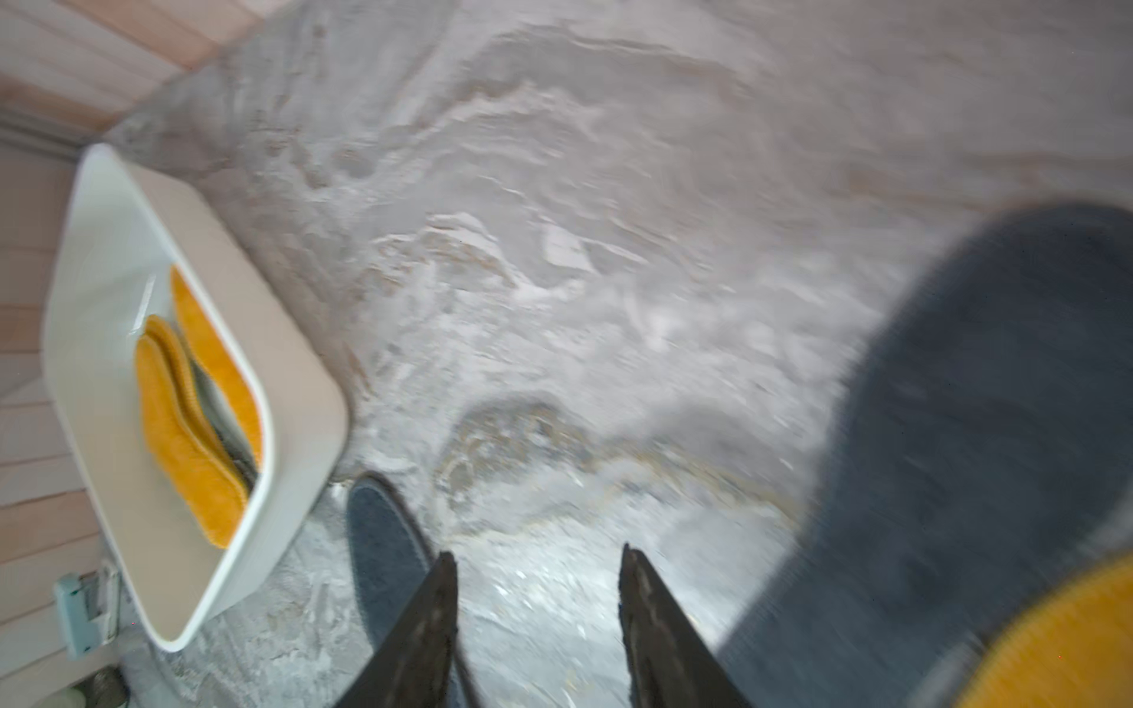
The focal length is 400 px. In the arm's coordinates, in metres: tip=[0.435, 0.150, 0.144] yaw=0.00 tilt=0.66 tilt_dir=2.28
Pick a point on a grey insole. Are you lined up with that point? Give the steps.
Grey insole: pixel (982, 428)
Going straight down, the gripper lands at: (655, 457)
Error right in the picture ~ 0.122 m
Error up in the picture ~ 0.026 m
Picture right, in the arm's axes = (cos(yaw), sin(yaw)) = (cos(0.00), sin(0.00)) = (1.000, 0.000)
Picture up, in the arm's axes = (-sin(yaw), cos(yaw)) = (0.000, 1.000)
Move = error right * picture right + error up * picture up = 0.122 * (1.000, 0.000) + 0.026 * (0.000, 1.000) = (0.122, 0.026) m
Target = tip + move = (0.435, 0.150) + (0.122, 0.026) = (0.557, 0.176) m
Length of the move = sqrt(0.122**2 + 0.026**2) = 0.125 m
Lined up (within 0.02 m)? 0.125 >= 0.02, so no
